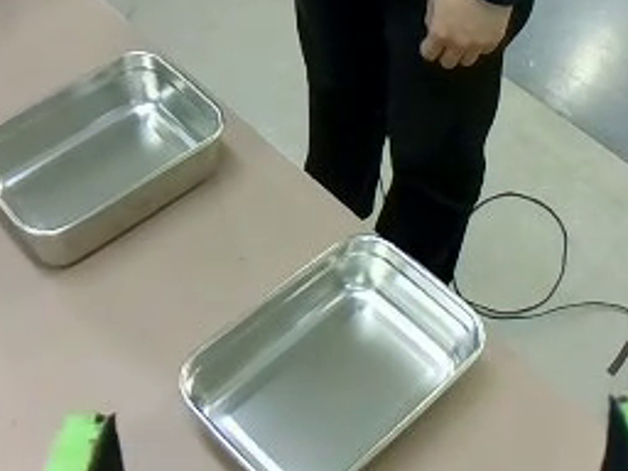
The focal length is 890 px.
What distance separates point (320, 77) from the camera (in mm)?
1297

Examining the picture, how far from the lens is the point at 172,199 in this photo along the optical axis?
0.69 m

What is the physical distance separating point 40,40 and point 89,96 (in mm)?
140

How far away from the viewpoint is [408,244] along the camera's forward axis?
145.5 centimetres

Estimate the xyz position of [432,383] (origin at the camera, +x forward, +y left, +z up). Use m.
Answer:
(0.612, -0.083, -0.104)

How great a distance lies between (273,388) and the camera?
1.995 ft

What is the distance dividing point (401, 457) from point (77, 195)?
329 millimetres

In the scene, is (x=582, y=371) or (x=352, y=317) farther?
(x=582, y=371)

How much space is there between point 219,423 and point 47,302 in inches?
6.36

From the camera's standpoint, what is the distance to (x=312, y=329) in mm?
635

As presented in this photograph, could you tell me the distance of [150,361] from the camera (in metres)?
0.61

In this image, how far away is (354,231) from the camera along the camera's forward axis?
2.263 ft

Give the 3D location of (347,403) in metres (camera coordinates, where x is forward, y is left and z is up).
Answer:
(0.605, -0.023, -0.116)

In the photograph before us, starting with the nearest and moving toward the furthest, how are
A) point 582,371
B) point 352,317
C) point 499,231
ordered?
point 352,317 → point 582,371 → point 499,231

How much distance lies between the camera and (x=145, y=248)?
672mm

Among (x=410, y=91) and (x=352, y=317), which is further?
(x=410, y=91)

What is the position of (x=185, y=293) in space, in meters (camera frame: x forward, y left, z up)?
(0.652, 0.095, -0.043)

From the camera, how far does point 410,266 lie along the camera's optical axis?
62.1cm

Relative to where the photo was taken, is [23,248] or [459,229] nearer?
[23,248]

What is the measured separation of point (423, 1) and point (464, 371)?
0.56 m

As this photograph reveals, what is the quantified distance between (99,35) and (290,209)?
0.901ft

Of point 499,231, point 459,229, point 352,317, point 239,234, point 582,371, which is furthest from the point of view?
point 499,231

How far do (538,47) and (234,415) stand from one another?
179.4 cm
